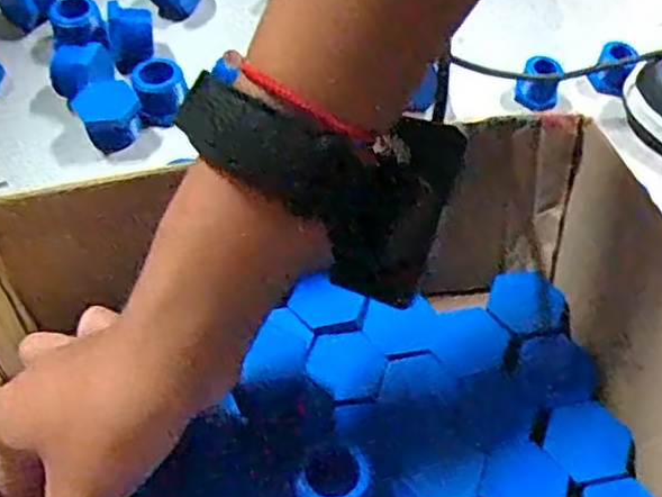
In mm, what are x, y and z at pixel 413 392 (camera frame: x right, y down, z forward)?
(38, 66, 347)

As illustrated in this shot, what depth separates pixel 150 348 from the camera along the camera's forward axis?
0.243 meters

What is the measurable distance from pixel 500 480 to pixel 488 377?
0.048 meters

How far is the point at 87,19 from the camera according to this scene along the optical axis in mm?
516

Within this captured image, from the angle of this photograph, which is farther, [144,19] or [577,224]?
[144,19]

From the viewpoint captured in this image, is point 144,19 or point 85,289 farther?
point 144,19

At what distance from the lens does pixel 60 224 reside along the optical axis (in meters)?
0.335

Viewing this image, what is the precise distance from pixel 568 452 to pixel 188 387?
17.3 centimetres

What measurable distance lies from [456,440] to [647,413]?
0.275 feet

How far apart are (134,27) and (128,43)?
0.011 metres

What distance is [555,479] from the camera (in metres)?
0.322

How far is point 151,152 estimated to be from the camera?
47.3cm

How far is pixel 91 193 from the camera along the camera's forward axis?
1.087ft

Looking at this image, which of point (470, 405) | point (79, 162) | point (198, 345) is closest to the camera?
point (198, 345)

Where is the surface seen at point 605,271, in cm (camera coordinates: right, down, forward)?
(12.6, 1.1, 34.6)

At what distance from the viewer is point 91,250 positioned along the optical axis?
0.344m

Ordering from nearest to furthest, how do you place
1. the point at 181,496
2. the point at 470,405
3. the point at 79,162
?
the point at 181,496, the point at 470,405, the point at 79,162

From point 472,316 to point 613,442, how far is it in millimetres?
86

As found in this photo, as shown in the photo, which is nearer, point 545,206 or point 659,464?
point 659,464

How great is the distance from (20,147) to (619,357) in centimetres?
36.8

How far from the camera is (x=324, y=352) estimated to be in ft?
1.169

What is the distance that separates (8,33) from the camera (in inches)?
20.97

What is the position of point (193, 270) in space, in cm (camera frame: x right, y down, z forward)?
(-4.3, 0.7, 24.0)
